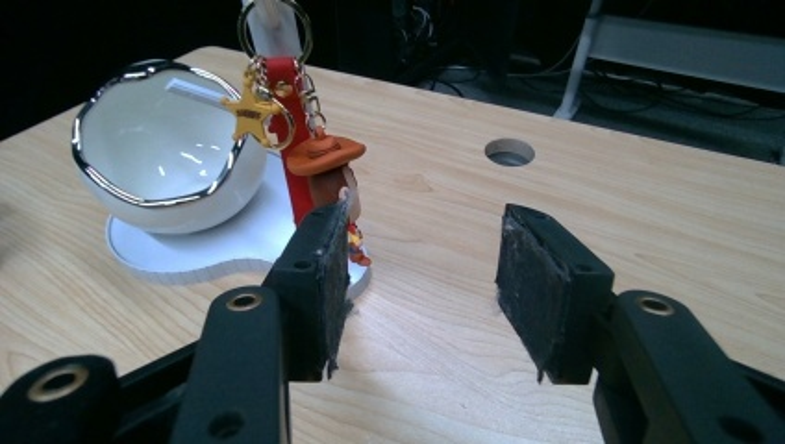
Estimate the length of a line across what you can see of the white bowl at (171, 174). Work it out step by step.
Actual size ≈ 12.6 cm
Opposite edges: (128, 69), (205, 227)
Size in the image = √((205 - 128)² + (227 - 69)²) = 176 px
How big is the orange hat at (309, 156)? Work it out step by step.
Actual size ≈ 3.0 cm
Opposite edges: (288, 167), (346, 138)
Size in the image = √((346 - 288)² + (167 - 138)²) = 65 px
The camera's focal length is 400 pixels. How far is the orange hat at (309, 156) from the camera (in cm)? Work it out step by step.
Depth = focal length · actual size / size in the image = 400 · 3.0 / 65 = 18.5 cm
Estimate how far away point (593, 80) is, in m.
1.830
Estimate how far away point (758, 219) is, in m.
0.327
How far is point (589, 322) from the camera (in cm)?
7.4
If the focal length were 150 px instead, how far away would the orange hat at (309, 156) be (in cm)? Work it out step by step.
Depth = focal length · actual size / size in the image = 150 · 3.0 / 65 = 6.9 cm
